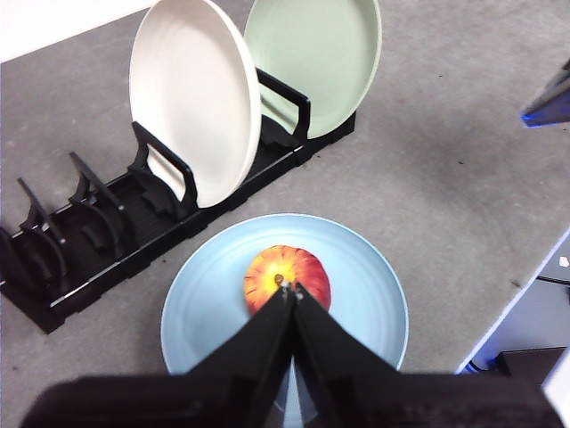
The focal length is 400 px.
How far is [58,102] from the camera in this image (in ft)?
1.947

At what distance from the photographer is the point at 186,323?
0.355 meters

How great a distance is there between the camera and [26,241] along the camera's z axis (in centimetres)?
40.2

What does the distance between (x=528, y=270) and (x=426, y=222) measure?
0.334 feet

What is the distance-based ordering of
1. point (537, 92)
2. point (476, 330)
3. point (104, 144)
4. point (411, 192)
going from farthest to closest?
point (537, 92) → point (104, 144) → point (411, 192) → point (476, 330)

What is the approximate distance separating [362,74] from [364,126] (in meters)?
0.105

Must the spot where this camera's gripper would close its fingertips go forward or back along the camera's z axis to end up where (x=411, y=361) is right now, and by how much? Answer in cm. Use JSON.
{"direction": "forward", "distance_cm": 19.6}

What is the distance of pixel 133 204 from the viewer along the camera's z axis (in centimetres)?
44.9

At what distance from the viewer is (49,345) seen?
350 millimetres

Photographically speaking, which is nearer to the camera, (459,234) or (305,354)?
(305,354)

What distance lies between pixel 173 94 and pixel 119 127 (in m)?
0.156

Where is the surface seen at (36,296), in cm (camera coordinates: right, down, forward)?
(-21.6, 7.0, 34.5)

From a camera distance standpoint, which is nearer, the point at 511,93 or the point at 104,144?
the point at 104,144

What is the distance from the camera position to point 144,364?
0.339 meters

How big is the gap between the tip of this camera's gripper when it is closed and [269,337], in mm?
39

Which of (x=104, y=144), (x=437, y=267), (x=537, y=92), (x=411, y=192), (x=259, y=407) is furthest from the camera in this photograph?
(x=537, y=92)

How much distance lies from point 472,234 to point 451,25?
45.6 cm

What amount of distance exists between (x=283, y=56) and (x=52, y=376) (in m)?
0.415

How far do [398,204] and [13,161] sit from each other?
1.556ft

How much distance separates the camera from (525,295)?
410mm

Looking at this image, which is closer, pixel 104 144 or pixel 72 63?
pixel 104 144

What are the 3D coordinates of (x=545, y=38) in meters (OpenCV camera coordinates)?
(0.413, -0.286, 0.659)

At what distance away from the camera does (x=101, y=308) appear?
373mm

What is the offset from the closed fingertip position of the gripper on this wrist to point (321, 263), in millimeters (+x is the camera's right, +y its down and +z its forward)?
(29, 20, 253)

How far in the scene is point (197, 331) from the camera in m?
0.351

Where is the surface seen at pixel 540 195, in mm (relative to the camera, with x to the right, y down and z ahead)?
(270, -20, 443)

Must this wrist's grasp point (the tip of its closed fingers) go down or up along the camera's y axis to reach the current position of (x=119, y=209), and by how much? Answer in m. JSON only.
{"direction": "up", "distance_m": 0.032}
